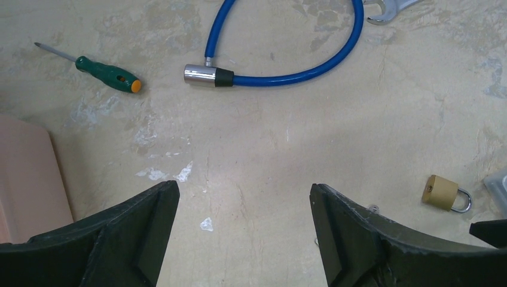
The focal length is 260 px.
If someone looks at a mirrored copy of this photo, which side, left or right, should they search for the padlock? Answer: left
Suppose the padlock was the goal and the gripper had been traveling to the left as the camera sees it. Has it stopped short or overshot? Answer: overshot
